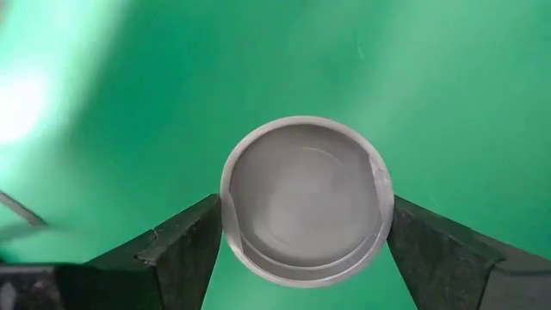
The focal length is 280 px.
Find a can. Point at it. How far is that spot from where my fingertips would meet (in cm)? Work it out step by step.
Where the fingertips would meet: at (303, 206), depth ≈ 11.0 cm
Can: at (306, 200), depth ≈ 10.5 cm
Ahead = object depth - fingertip depth = 10.5 - 11.0 = -0.5 cm
Right of the fingertips ≈ 0.1 cm
Down from the fingertips ≈ -0.3 cm
Straight-line distance = √(ahead² + right² + down²) = √((-0.5)² + 0.1² + (-0.3)²) = 0.6 cm
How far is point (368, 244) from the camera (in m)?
0.100
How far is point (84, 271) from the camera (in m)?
0.040
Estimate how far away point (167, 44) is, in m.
0.310
